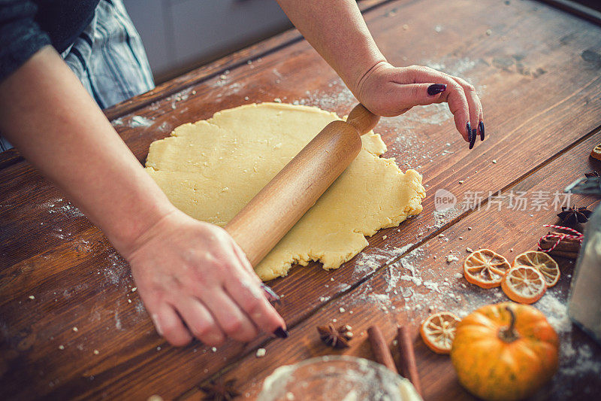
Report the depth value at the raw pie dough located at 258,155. Around 79.2 cm.
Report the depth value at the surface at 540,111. Around 82.5 cm.
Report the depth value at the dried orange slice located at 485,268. Around 63.7 cm.
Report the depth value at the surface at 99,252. Around 68.9 cm.
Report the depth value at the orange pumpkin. Around 51.7 cm.
